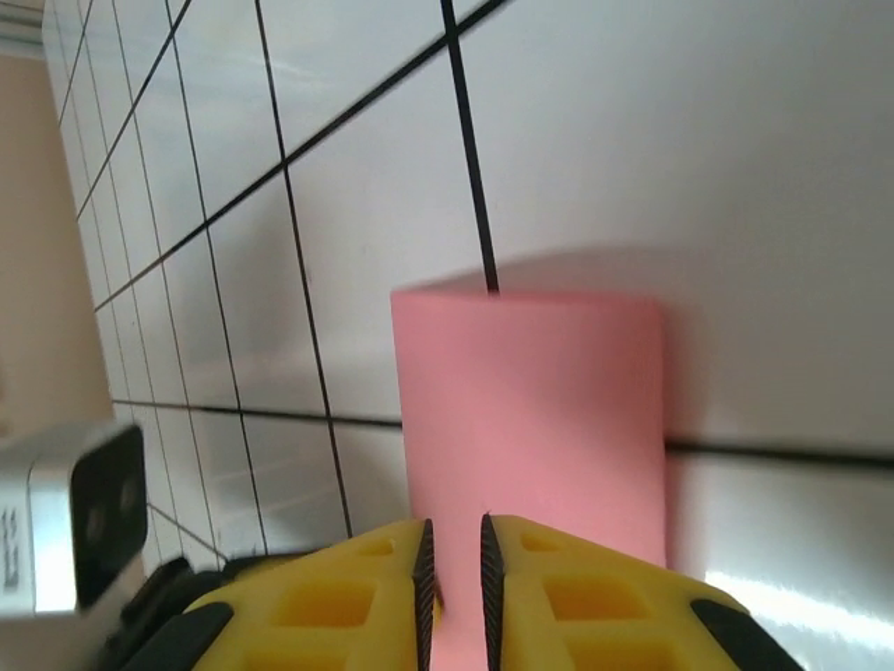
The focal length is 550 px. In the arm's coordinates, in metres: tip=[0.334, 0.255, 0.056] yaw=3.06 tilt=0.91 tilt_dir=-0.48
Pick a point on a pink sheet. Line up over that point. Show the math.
Pink sheet: at (531, 406)
Spot straight below the gripper: (607, 477)
Offset right in the picture ≈ -0.021 m
Offset up in the picture ≈ 0.012 m
Picture right, in the arm's axes = (cos(yaw), sin(yaw)) = (cos(3.06), sin(3.06)) = (-0.997, 0.082)
Picture up, in the arm's axes = (-sin(yaw), cos(yaw)) = (-0.082, -0.997)
Move = offset right * picture right + offset up * picture up = -0.021 * (-0.997, 0.082) + 0.012 * (-0.082, -0.997) = (0.020, -0.014) m
New position = tip + move = (0.334, 0.255) + (0.020, -0.014) = (0.354, 0.241) m
Length of the move = sqrt(0.020^2 + (-0.014)^2) = 0.024 m
Lined up already (within 0.02 m)? 0.024 >= 0.02, so no
